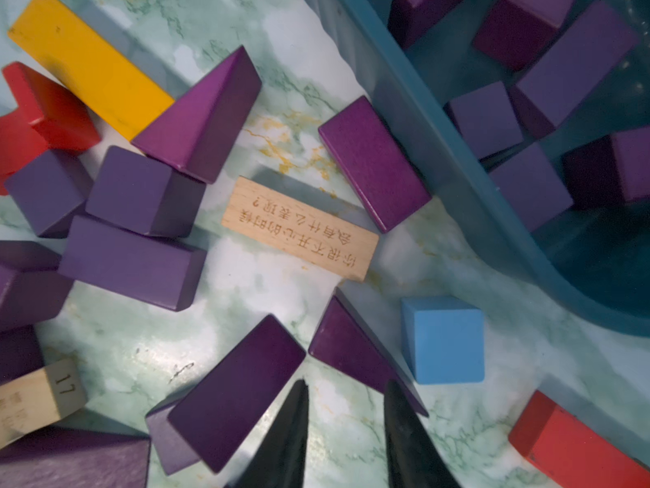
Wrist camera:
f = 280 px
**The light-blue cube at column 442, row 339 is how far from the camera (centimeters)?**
11.8

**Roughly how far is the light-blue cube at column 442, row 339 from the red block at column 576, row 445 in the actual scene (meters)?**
0.090

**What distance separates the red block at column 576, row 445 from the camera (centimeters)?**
13.0

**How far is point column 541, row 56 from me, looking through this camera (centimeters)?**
13.3

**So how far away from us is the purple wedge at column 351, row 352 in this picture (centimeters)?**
12.1

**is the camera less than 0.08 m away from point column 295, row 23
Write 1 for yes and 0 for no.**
0

